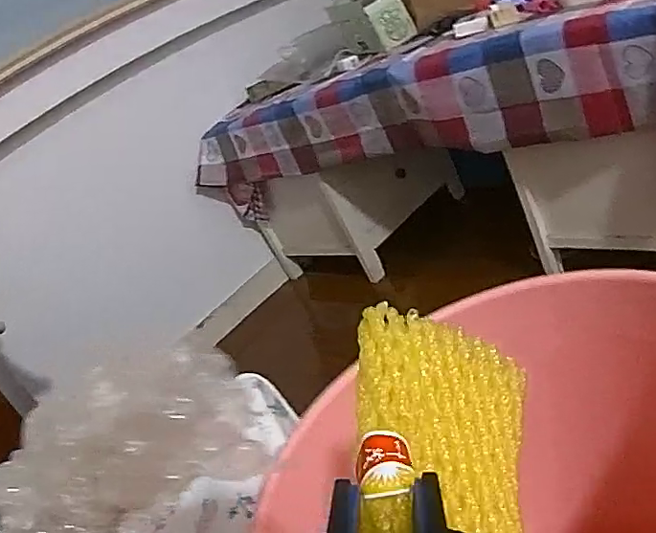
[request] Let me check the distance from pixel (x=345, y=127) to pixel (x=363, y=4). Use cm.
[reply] approximately 34 cm
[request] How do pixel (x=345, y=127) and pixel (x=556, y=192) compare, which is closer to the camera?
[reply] pixel (x=556, y=192)
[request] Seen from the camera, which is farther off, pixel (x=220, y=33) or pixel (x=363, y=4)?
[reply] pixel (x=220, y=33)
